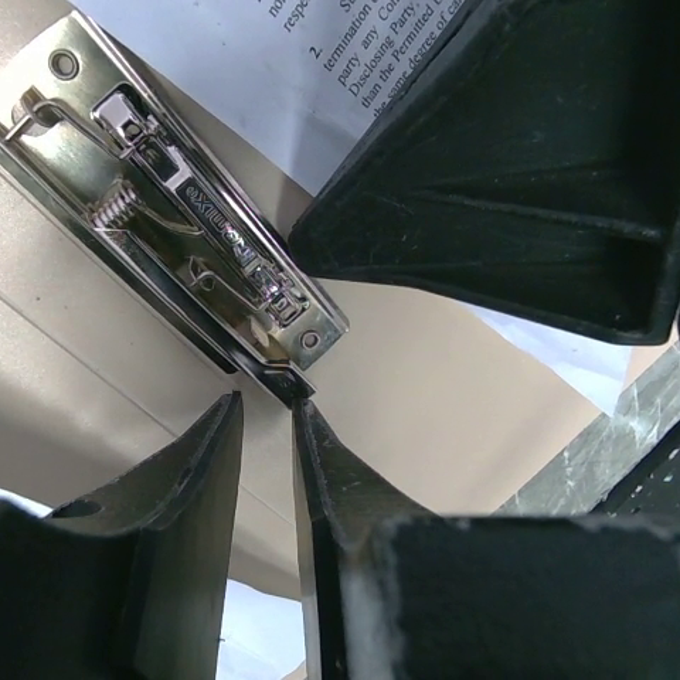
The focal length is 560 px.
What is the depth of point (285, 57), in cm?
12.3
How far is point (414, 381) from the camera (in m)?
0.172
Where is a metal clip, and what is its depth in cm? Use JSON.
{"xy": [72, 119], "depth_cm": 11.5}
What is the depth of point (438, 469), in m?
0.191
